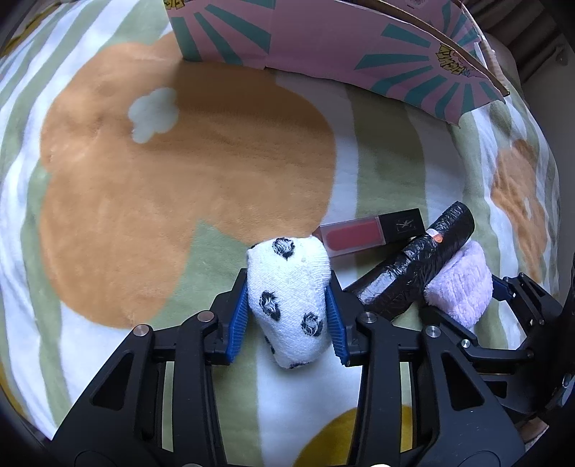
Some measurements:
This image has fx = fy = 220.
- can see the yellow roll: No
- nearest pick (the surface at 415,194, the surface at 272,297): surface at 272,297
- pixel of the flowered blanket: 180,179
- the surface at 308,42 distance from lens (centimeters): 13
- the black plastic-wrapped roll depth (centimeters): 13
